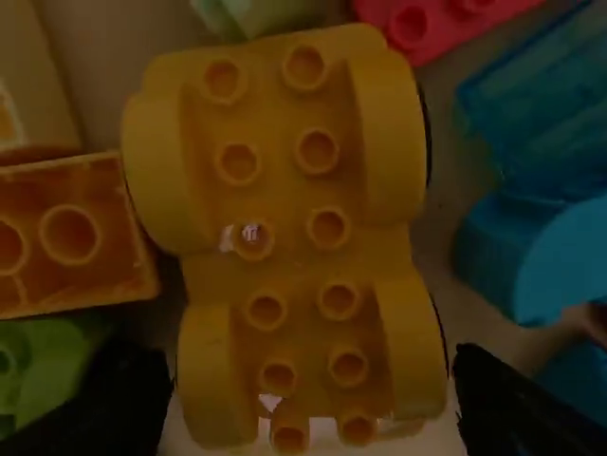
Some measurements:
Prompt: Say how far the spot at pixel (150, 272) is from the pink-red block at (446, 21).
Options: 127 mm | 59 mm | 40 mm | 86 mm
Response: 86 mm

Prompt: Say how far the orange block at (71, 236) is from the spot at pixel (129, 249). Roughly is fine.
Response: 13 mm.

Prompt: Say how far the spot at pixel (527, 61) is from the spot at pixel (285, 237).
Options: 68 mm | 36 mm
Response: 68 mm

Prompt: Say how far the spot at pixel (57, 348) is from the spot at pixel (381, 103).
Options: 193 mm | 88 mm
Response: 88 mm

Prompt: Along the viewing direction, how far away is the spot at pixel (57, 348)?
Options: 30 mm | 50 mm | 84 mm
Response: 84 mm

Prompt: Camera-to-pink-red block at (446, 21) range?
Options: 53 mm | 82 mm | 22 mm | 34 mm
Response: 82 mm

Prompt: Find the distance between the orange block at (71, 236) and the camera.
Options: 328 mm | 129 mm | 81 mm | 206 mm
Response: 81 mm

Prompt: Which would the camera see as farther away: the spot at pixel (150, 272) or the spot at pixel (448, 435)?
Options: the spot at pixel (150, 272) | the spot at pixel (448, 435)
Response: the spot at pixel (448, 435)

